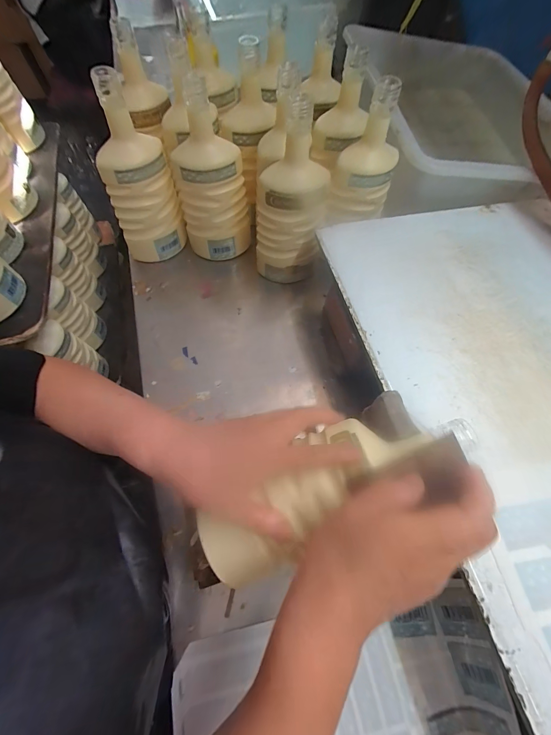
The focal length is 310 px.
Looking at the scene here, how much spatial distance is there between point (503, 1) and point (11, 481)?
1401 mm

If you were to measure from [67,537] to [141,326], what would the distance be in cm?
34.9

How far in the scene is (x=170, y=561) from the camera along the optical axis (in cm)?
35.5

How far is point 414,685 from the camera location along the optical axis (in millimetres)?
320

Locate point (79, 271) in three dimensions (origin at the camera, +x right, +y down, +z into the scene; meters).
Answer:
(-0.460, -0.226, 0.722)

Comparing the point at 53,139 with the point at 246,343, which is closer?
the point at 246,343

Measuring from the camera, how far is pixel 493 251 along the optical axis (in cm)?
44.9

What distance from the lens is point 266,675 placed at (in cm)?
20.2

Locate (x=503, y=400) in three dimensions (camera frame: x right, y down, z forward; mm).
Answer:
(251, 36, 339)

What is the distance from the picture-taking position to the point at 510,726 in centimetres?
27.9

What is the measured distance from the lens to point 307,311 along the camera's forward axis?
53.6 cm

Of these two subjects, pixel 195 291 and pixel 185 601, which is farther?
pixel 195 291

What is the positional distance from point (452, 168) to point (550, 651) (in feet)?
1.820

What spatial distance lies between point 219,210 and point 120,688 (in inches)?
21.19

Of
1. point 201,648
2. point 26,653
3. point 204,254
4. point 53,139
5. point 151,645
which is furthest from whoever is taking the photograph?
point 53,139

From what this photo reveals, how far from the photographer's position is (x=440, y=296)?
0.399m

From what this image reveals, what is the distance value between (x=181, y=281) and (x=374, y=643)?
57.5cm

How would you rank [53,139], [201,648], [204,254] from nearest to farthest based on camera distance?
[201,648], [204,254], [53,139]

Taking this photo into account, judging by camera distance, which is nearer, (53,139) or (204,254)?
(204,254)

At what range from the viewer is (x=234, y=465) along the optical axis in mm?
259

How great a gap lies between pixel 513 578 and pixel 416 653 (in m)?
0.157

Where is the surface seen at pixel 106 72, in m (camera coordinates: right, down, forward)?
(-0.189, -0.329, 0.344)

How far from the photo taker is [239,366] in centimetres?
47.8
